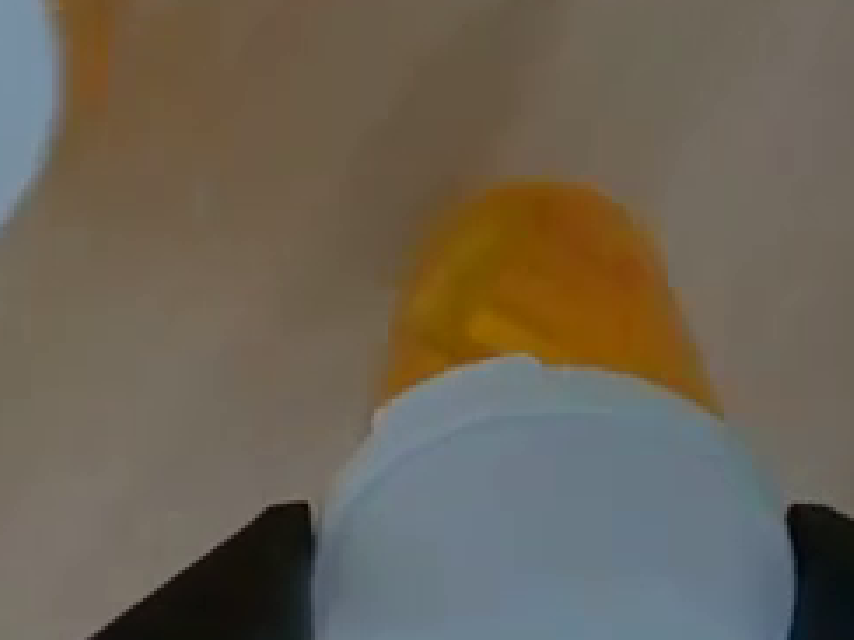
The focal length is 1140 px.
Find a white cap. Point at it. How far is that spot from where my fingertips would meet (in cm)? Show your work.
Where the fingertips would meet: at (557, 565), depth ≈ 11.0 cm
White cap: at (558, 554), depth ≈ 9.6 cm
Forward = object depth - fingertip depth = 9.6 - 11.0 = -1.4 cm
Right of the fingertips ≈ -0.1 cm
Down from the fingertips ≈ -0.3 cm
Distance = √(forward² + right² + down²) = √((-1.4)² + (-0.1)² + (-0.3)²) = 1.4 cm
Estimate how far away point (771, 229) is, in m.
0.241
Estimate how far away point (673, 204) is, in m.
0.234
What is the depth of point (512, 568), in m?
0.096
